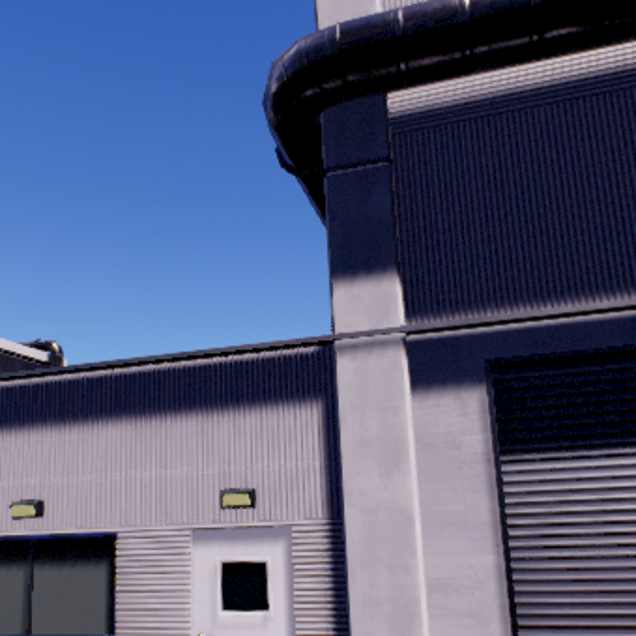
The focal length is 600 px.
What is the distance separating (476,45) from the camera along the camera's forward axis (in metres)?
8.10

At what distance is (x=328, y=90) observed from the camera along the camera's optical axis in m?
8.70

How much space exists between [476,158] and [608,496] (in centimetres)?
487

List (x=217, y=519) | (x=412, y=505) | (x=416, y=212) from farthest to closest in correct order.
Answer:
(x=416, y=212), (x=217, y=519), (x=412, y=505)

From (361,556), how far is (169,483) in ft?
9.96

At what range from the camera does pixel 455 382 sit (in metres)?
7.87

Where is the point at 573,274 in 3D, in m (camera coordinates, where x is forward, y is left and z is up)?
(7.88, -3.32, 0.52)

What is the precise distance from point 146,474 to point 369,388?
3571mm

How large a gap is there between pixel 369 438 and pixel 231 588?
9.39 ft

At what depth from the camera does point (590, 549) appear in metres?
7.14

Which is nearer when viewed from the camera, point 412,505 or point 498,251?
point 412,505

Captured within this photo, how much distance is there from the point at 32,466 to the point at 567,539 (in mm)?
7867

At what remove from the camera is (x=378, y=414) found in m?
7.80

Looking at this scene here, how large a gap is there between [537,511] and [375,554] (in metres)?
2.16

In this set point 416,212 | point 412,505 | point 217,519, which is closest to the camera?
point 412,505

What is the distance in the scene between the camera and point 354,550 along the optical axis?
7.38 meters

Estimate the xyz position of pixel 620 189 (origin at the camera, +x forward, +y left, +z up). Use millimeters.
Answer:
(8041, -3938, 1611)

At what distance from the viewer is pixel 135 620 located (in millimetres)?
8057

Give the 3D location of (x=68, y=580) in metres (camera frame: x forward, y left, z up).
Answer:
(8.62, 3.76, -3.99)

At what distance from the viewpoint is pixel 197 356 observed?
8732mm

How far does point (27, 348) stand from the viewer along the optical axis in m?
47.2

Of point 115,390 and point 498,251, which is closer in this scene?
point 498,251

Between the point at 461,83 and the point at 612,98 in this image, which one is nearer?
the point at 612,98
